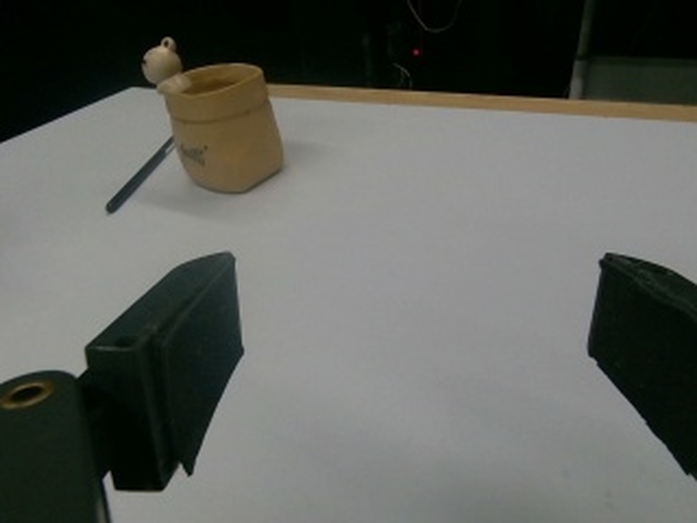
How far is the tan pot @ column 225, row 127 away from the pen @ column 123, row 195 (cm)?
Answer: Estimated: 11.6 cm.
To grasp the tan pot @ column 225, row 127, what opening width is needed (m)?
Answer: roughly 0.075 m
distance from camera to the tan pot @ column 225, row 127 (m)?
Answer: It's about 0.326 m away.
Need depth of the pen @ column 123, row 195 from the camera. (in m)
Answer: The depth is 0.375 m.
